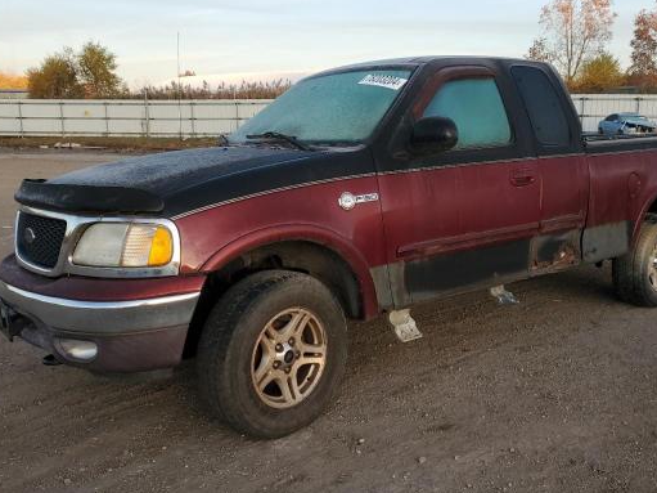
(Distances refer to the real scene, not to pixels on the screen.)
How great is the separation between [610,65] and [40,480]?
6429 centimetres

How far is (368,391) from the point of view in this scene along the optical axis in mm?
4025

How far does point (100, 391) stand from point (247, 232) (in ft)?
5.12

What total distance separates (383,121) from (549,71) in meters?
1.79

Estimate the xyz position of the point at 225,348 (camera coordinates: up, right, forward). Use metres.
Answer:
(-0.47, -0.48, 3.20)

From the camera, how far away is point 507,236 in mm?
4303

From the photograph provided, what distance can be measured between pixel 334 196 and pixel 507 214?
131 cm

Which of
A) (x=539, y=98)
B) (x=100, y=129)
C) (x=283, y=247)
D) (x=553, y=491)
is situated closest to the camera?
(x=553, y=491)

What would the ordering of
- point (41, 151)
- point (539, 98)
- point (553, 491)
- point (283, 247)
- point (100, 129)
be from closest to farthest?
1. point (553, 491)
2. point (283, 247)
3. point (539, 98)
4. point (41, 151)
5. point (100, 129)

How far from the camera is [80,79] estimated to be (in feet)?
196

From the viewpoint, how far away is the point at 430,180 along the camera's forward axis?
3.91 meters

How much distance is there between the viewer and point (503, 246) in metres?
4.31

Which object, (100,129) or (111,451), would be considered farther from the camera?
(100,129)

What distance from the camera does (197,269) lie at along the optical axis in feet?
10.3

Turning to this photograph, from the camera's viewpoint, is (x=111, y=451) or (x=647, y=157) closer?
(x=111, y=451)

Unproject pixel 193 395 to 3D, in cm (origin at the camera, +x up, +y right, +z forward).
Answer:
(-87, -79, 405)

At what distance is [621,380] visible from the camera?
4077 mm

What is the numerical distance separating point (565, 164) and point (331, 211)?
6.49ft

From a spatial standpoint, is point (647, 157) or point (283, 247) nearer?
point (283, 247)

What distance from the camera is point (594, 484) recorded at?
295 cm

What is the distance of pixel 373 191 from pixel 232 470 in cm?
158

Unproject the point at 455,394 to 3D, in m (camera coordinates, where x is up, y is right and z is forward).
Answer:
(-0.85, 0.74, 3.95)

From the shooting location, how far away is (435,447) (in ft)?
11.0
